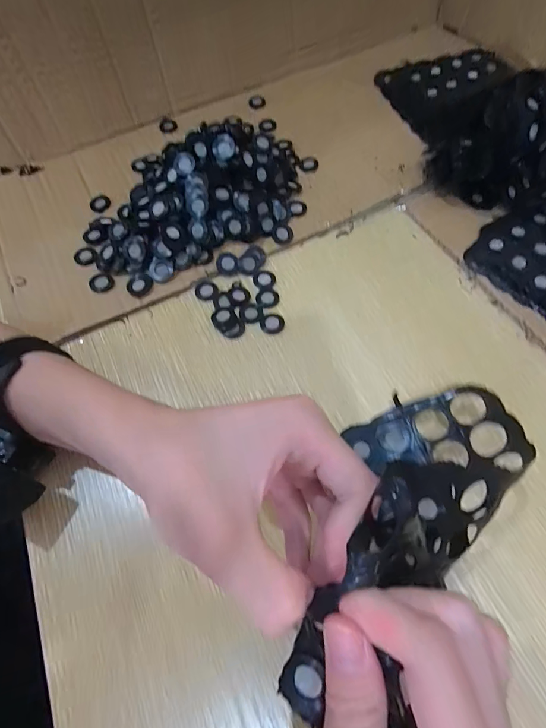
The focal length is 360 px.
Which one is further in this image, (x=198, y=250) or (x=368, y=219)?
(x=368, y=219)

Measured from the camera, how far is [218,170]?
0.307 metres

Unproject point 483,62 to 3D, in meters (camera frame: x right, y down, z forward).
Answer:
(0.228, -0.328, 0.398)

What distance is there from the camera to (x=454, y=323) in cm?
28.2

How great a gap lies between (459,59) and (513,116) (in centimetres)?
18.8

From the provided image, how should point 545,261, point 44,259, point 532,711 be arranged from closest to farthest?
point 532,711 < point 545,261 < point 44,259

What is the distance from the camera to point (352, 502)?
145mm

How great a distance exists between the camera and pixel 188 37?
1.429 feet

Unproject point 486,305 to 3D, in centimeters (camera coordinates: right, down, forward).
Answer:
(16.9, -4.7, 29.1)

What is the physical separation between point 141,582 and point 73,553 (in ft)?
0.142

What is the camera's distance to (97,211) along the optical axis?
1.102 feet

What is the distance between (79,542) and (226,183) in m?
0.288

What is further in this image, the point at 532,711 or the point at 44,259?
the point at 44,259

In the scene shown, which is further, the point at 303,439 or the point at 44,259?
the point at 44,259

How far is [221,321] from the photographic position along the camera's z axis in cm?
27.8

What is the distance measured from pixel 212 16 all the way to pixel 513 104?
0.343 metres

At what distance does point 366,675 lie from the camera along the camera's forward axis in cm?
12.2

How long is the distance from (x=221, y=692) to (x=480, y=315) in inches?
11.70

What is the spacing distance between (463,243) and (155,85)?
44.5cm

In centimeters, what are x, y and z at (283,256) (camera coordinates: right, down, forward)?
(0.9, -9.3, 31.3)

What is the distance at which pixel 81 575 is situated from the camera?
207 mm

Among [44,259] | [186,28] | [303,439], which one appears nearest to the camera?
[303,439]

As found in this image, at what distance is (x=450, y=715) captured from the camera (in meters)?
0.104
